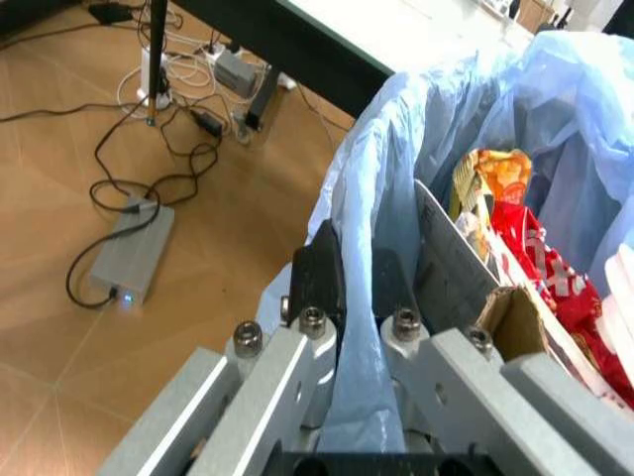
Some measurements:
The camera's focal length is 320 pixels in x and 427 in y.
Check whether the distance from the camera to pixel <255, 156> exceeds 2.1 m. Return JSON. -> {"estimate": false}
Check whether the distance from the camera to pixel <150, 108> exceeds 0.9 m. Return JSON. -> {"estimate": true}
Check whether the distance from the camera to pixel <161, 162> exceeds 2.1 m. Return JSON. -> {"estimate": false}
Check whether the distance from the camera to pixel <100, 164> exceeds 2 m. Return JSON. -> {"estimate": false}
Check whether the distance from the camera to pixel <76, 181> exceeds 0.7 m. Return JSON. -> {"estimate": true}
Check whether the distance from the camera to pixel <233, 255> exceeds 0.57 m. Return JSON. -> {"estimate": true}
